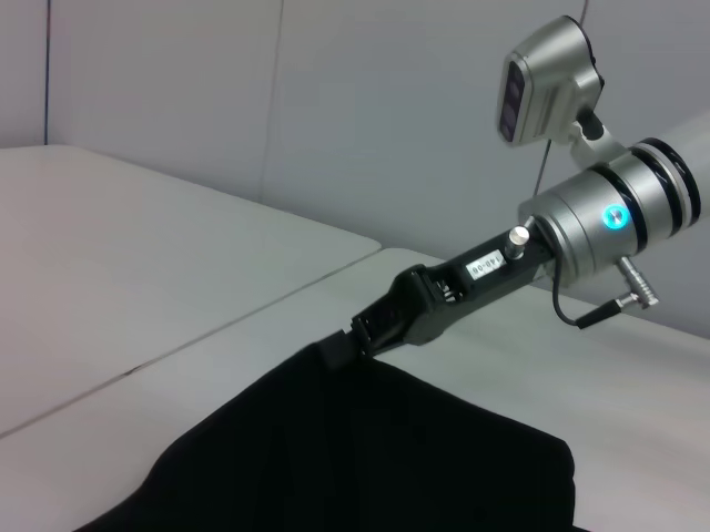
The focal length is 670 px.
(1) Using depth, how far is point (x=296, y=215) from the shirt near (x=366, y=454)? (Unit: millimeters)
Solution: ~591 mm.
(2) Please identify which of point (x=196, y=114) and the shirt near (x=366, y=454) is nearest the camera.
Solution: The shirt near (x=366, y=454).
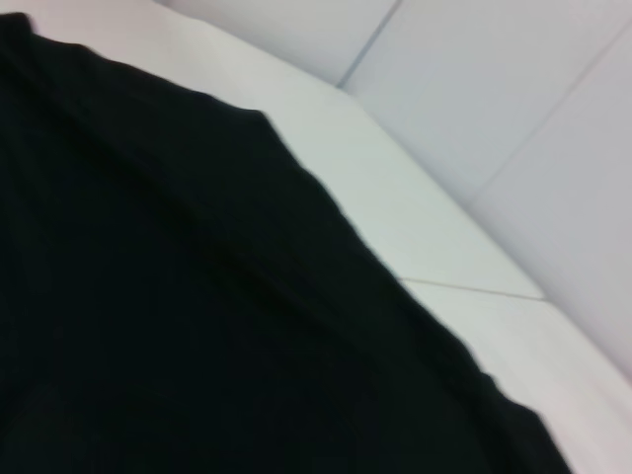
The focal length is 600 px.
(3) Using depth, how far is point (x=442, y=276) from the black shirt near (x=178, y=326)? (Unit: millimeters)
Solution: ~437 mm.
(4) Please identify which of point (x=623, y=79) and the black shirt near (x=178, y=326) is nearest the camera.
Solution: The black shirt near (x=178, y=326).
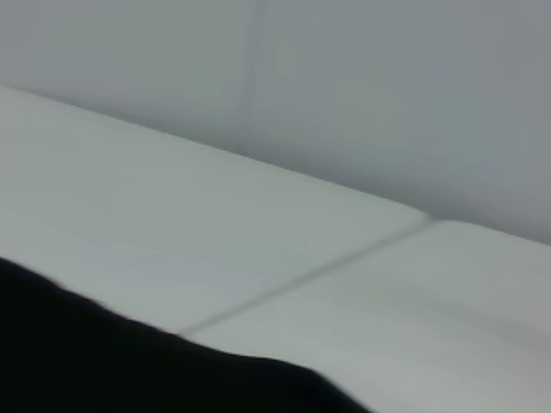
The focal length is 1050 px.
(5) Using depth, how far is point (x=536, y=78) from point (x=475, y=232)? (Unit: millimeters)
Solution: ~139 mm.
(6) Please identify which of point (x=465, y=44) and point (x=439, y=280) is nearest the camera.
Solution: Point (x=439, y=280).
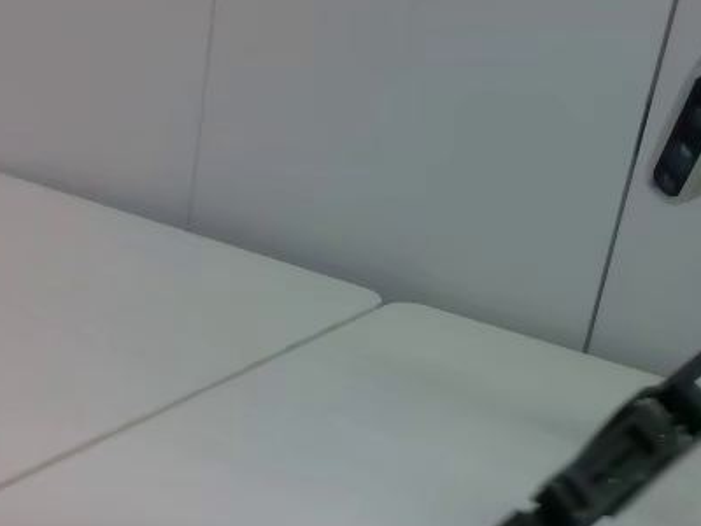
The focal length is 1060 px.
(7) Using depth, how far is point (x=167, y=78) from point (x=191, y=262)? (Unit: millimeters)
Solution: ~182 mm.
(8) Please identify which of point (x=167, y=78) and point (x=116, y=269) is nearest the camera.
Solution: Point (x=116, y=269).
